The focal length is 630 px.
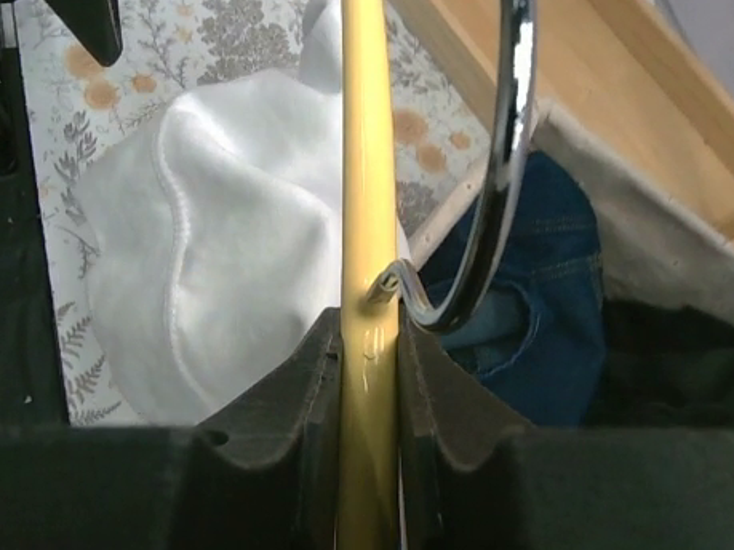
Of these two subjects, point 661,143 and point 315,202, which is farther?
point 661,143

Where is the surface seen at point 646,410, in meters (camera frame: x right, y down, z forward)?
(0.190, 0.092, 0.428)

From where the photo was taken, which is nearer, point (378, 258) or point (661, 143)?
point (378, 258)

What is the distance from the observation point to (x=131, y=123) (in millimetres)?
557

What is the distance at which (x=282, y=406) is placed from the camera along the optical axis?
0.288 feet

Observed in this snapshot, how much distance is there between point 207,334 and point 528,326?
0.22 meters

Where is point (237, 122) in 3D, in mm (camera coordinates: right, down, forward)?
(-54, -64, 260)

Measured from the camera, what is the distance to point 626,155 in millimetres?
647

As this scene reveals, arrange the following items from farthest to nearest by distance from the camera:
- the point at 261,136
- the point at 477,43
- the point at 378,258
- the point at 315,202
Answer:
the point at 477,43 > the point at 261,136 > the point at 315,202 > the point at 378,258

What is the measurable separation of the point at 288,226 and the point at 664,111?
0.59 m

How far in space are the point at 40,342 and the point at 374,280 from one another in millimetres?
448

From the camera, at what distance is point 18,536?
0.03 metres

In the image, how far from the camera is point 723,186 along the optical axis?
66.1 centimetres

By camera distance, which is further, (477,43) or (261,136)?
(477,43)

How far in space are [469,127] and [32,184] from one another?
404mm

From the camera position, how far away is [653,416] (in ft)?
1.38

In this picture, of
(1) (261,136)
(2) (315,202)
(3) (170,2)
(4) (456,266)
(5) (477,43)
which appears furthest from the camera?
(5) (477,43)

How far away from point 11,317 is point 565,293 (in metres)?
0.42

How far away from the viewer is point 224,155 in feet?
0.83

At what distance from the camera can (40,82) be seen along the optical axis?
0.55 m

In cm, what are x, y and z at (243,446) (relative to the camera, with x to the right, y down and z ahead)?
(-1.4, 1.9, 7.3)

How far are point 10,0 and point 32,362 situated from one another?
31.8cm

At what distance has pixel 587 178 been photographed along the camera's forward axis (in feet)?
1.46
